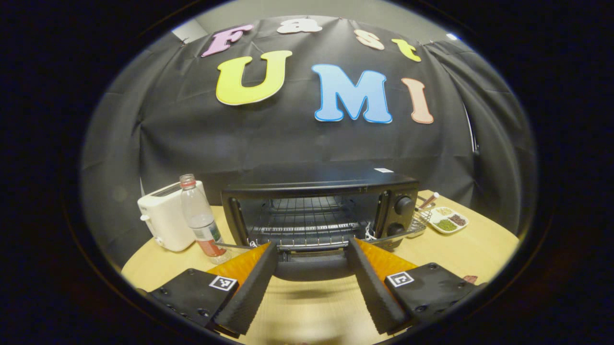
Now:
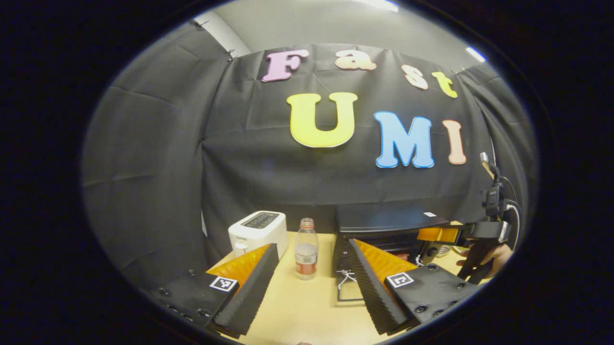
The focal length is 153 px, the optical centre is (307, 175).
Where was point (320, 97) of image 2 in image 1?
[251, 58]
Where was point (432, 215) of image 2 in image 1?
[386, 171]
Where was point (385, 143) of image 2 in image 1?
[326, 94]
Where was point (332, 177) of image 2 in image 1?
[259, 137]
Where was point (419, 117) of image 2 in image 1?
[371, 71]
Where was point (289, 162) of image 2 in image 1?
[212, 126]
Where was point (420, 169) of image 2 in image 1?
[375, 124]
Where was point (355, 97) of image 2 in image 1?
[289, 53]
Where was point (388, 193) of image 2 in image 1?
[333, 154]
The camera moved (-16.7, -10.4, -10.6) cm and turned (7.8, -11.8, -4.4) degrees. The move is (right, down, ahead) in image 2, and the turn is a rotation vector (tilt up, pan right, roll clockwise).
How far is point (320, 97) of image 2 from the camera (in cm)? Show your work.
Same point in image 1: (251, 58)
Lens distortion: too large to triangulate
Estimated depth ~ 69.6 cm
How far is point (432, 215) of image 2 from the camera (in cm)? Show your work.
Same point in image 1: (386, 171)
Lens distortion: too large to triangulate
Estimated depth ~ 35.0 cm
